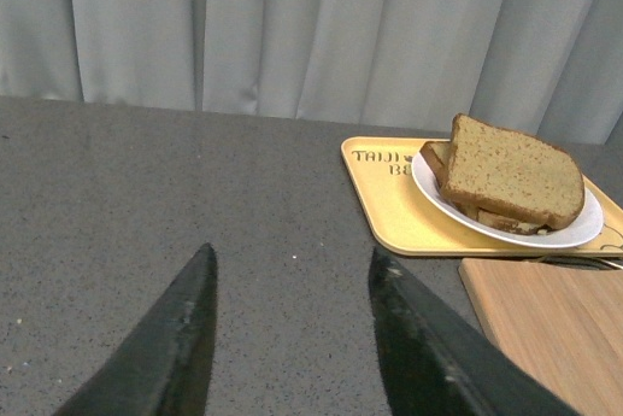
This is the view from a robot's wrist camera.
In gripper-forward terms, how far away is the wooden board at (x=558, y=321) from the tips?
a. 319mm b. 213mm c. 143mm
b. 213mm
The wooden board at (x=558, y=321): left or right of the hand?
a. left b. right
b. right
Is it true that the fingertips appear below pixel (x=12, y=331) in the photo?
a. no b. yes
a. no
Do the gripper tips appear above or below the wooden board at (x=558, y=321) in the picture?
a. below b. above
b. above
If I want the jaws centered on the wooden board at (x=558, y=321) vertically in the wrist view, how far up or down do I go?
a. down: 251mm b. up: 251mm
a. down: 251mm
